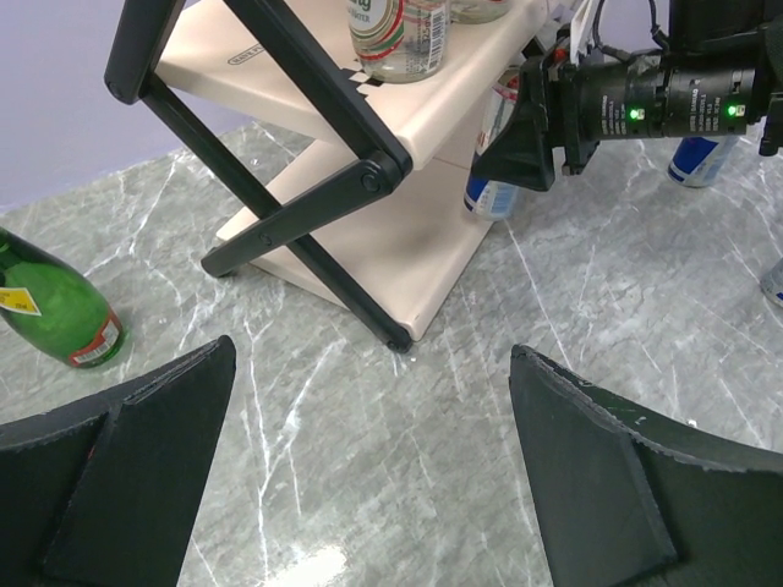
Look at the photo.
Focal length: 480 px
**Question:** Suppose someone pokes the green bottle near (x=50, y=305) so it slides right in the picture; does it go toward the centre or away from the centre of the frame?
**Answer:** toward the centre

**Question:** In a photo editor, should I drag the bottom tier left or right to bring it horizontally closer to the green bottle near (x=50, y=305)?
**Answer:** left

